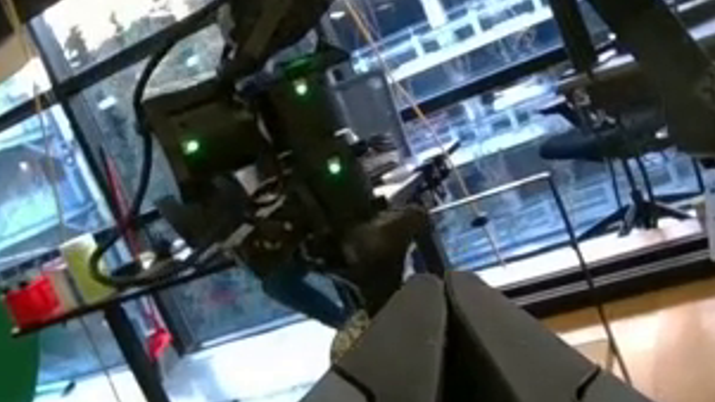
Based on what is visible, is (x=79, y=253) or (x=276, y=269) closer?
(x=276, y=269)

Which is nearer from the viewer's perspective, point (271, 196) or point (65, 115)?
point (271, 196)

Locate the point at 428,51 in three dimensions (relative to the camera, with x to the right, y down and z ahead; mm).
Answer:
(308, -645, 3285)

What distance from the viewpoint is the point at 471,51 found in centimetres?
323.2

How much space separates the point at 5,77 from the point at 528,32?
2.486m

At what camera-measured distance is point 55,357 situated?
3.753 metres

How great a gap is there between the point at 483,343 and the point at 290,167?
0.457m

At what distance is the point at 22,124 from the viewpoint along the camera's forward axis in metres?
3.852

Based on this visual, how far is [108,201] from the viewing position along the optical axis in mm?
3824

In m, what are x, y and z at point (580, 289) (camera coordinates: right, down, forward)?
(0.222, 0.087, 0.761)

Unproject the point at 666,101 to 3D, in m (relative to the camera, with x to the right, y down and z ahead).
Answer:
(0.264, -0.085, 0.647)

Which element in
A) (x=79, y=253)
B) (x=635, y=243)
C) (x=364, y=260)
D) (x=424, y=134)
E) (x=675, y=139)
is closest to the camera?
(x=364, y=260)

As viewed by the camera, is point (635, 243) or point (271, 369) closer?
point (635, 243)

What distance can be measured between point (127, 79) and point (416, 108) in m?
1.409

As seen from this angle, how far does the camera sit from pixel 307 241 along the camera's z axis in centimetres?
52.8

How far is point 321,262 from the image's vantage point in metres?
0.527

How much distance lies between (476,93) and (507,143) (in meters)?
0.251

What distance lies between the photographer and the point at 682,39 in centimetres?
61.9

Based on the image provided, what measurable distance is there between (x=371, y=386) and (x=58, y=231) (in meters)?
4.193

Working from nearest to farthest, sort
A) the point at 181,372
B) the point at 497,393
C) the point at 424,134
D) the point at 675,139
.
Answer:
the point at 497,393
the point at 675,139
the point at 424,134
the point at 181,372

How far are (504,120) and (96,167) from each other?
2.003 metres

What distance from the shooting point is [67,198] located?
389.3 cm

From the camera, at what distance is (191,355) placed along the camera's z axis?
12.728 ft
